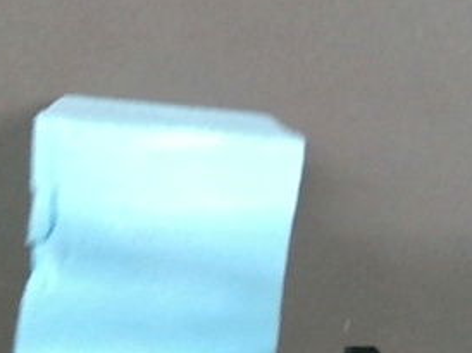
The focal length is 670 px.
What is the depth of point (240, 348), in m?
0.158
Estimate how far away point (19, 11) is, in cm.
18.7
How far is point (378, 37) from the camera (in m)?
0.197
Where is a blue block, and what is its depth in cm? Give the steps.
Location: (164, 205)
Opposite edges: (29, 245), (285, 269)
Size in pixels = √((285 − 29)² + (269 − 245)²) = 257 px
True size ≈ 6.0 cm
Depth = focal length × true size / size in pixels = 670 × 6.0 / 257 = 15.6 cm
